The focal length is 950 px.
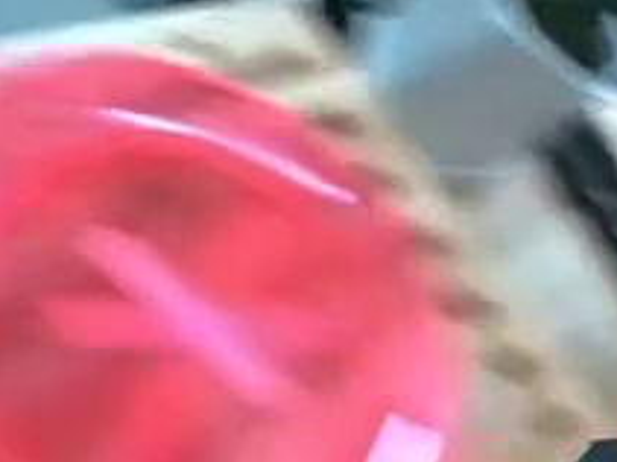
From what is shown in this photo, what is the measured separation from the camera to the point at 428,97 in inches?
23.18

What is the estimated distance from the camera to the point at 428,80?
0.578 m

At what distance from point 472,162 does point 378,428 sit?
0.373 m

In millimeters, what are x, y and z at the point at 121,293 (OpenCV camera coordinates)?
(-46, 17, 265)

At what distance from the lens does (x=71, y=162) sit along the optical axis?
0.906 ft

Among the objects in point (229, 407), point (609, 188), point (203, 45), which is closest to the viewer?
point (229, 407)

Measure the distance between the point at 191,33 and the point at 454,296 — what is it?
4.88 inches

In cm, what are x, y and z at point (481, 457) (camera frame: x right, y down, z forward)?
(5.7, 7.6, 31.0)

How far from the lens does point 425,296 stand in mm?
331

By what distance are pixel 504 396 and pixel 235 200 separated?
4.53 inches

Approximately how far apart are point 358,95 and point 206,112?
0.079m

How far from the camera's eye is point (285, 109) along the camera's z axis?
321mm

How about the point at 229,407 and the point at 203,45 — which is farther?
the point at 203,45

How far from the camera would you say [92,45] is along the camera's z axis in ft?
0.984

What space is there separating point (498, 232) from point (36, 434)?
0.466 metres

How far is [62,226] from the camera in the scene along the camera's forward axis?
0.266 metres

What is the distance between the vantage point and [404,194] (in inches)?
14.02

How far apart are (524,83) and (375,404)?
0.315m

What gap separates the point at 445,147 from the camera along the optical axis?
0.622 m

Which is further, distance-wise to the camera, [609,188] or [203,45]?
[609,188]

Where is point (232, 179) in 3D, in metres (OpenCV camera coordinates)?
(-0.021, -0.015, 0.307)

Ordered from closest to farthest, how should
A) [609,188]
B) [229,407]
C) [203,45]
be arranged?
[229,407] → [203,45] → [609,188]
